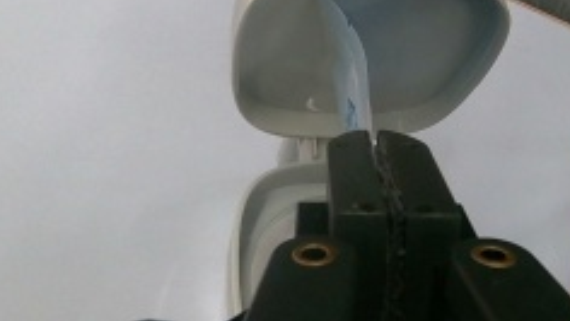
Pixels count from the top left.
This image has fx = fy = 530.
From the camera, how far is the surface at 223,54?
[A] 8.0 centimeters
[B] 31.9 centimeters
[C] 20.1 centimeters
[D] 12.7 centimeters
[B]
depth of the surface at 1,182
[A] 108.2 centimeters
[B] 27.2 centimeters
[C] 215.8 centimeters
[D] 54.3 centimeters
[B]
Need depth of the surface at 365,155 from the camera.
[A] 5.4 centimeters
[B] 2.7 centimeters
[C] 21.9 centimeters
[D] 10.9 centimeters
[D]
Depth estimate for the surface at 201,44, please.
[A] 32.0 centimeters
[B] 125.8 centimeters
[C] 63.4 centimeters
[A]
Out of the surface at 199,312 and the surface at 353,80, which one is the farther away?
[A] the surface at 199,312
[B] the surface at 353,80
[A]
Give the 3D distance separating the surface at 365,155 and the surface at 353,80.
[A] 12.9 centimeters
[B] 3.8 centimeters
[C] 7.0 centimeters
[B]
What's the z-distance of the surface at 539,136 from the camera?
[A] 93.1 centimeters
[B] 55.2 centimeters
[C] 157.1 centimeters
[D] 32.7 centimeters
[D]
